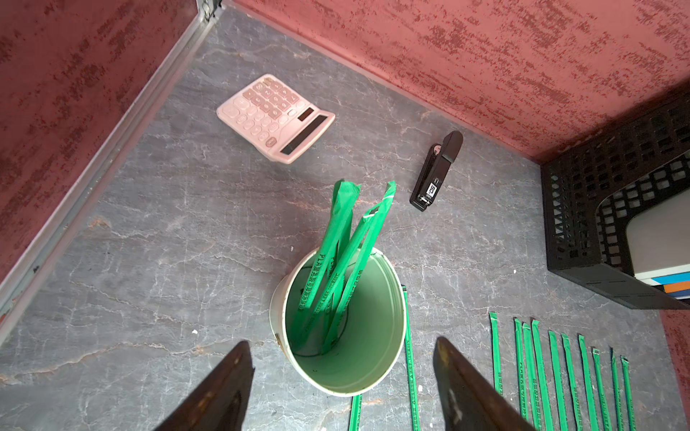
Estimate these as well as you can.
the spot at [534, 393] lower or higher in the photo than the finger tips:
lower
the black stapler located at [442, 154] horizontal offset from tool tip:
17.7 cm right
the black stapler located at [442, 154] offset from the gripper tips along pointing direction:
36.5 cm
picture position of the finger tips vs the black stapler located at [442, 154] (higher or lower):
lower
